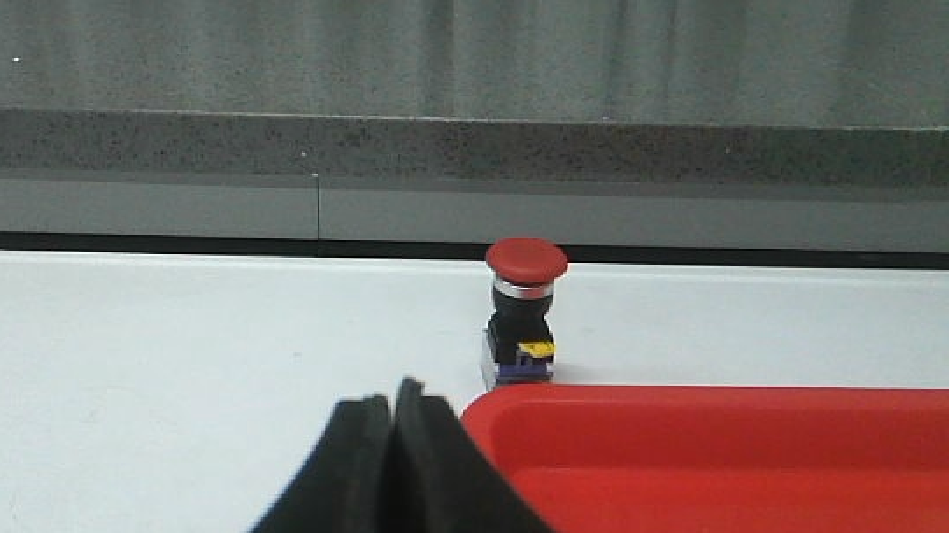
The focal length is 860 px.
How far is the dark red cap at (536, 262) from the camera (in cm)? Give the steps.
True span ≈ 3.7 cm
Edges: (486, 262), (567, 262)
Apparent span = 567 - 486 = 81 px
Distance from the camera = focal length · true span / apparent span = 860 · 3.7 / 81 = 39.3 cm
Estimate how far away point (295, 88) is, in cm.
57.3
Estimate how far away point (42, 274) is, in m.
0.540
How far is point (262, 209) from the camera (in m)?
0.566
